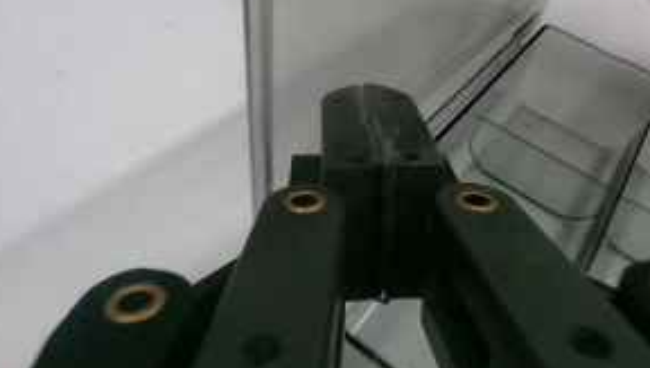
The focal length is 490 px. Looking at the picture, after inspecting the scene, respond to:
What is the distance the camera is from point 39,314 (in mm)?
147

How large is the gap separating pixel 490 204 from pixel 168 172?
0.141 m

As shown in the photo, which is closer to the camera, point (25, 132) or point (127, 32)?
point (25, 132)

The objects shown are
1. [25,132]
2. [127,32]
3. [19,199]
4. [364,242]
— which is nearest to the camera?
[364,242]

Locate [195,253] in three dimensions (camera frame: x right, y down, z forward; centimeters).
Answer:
(-4.4, 2.3, 16.7)

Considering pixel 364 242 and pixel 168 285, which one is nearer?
pixel 168 285

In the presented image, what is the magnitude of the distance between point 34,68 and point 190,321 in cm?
20.2

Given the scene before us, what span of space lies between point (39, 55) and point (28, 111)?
0.039m

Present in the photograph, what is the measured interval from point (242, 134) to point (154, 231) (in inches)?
2.29

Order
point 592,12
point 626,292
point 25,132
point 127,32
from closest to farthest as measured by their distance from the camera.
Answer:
point 626,292 → point 25,132 → point 127,32 → point 592,12

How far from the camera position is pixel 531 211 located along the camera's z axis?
20.1 cm

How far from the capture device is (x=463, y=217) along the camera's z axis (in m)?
0.074

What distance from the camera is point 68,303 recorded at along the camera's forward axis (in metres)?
0.151

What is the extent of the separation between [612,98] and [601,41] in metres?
0.115

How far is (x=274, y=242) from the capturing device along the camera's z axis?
0.227ft

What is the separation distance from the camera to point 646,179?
22.4 cm

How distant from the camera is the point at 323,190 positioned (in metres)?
0.081

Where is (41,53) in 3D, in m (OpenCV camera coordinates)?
(-0.130, -0.060, 0.225)

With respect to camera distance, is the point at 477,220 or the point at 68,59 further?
the point at 68,59

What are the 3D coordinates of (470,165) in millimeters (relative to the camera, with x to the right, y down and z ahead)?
(64, -8, 214)

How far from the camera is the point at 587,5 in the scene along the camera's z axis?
34.3 cm

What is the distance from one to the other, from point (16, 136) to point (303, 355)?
185 mm

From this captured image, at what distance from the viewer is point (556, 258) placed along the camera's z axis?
6.5 centimetres
